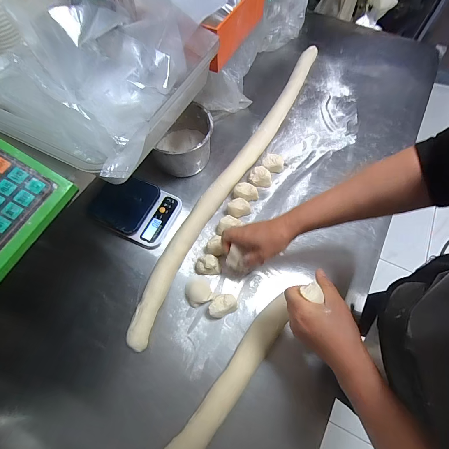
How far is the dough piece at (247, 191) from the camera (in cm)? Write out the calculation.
Edges: (232, 192), (258, 192)
Actual size ~ 6.1 cm
Size in pixels = 258 - 232 = 26 px
Focal length ~ 270 px
Distance = focal length * actual size / size in pixels = 270 * 6.1 / 26 = 63.3 cm
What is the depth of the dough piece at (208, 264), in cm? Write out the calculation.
Edges: (194, 265), (220, 265)
Actual size ~ 5.1 cm
Size in pixels = 220 - 194 = 26 px
Distance = focal length * actual size / size in pixels = 270 * 5.1 / 26 = 53.0 cm
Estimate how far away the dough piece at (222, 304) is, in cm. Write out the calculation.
Edges: (208, 306), (237, 306)
Actual size ~ 5.5 cm
Size in pixels = 237 - 208 = 29 px
Distance = focal length * actual size / size in pixels = 270 * 5.5 / 29 = 51.2 cm
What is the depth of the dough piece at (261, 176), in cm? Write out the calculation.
Edges: (248, 177), (271, 177)
Actual size ~ 5.8 cm
Size in pixels = 271 - 248 = 23 px
Distance = focal length * actual size / size in pixels = 270 * 5.8 / 23 = 68.1 cm
